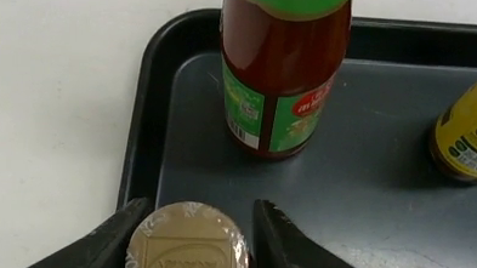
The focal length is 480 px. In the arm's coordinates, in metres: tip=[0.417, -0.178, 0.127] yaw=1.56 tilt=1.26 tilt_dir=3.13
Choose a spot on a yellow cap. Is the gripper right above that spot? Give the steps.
Yellow cap: pixel (188, 254)
Going straight down, the gripper lands at: (207, 266)
Error right in the picture ≈ -0.001 m
Error up in the picture ≈ -0.020 m (as if seen from straight overhead; perspective puts the point's pixel above the landing spot)
Picture right, in the arm's axes = (cos(yaw), sin(yaw)) = (cos(1.56), sin(1.56)) = (0.011, 1.000)
Picture up, in the arm's axes = (-sin(yaw), cos(yaw)) = (-1.000, 0.011)
Move = error right · picture right + error up · picture up = -0.001 · (0.011, 1.000) + (-0.020) · (-1.000, 0.011) = (0.020, -0.001) m
New position = tip + move = (0.417, -0.178) + (0.020, -0.001) = (0.437, -0.179) m
Length of the move = √(0.020² + (-0.001)²) = 0.02002 m
Lined up (within 0.02 m)? 0.02002 ≥ 0.02, so no
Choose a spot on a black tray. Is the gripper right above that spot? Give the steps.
Black tray: pixel (365, 193)
Going straight down, the gripper lands at: (207, 266)
Error right in the picture ≈ 0.089 m
Error up in the picture ≈ 0.039 m
Picture right, in the arm's axes = (cos(yaw), sin(yaw)) = (cos(1.56), sin(1.56)) = (0.011, 1.000)
Picture up, in the arm's axes = (-sin(yaw), cos(yaw)) = (-1.000, 0.011)
Move = error right · picture right + error up · picture up = 0.089 · (0.011, 1.000) + 0.039 · (-1.000, 0.011) = (-0.038, 0.089) m
New position = tip + move = (0.417, -0.178) + (-0.038, 0.089) = (0.379, -0.089) m
Length of the move = √((-0.038)² + 0.089²) = 0.097 m
Lined up (within 0.02 m)? 0.097 ≥ 0.02, so no
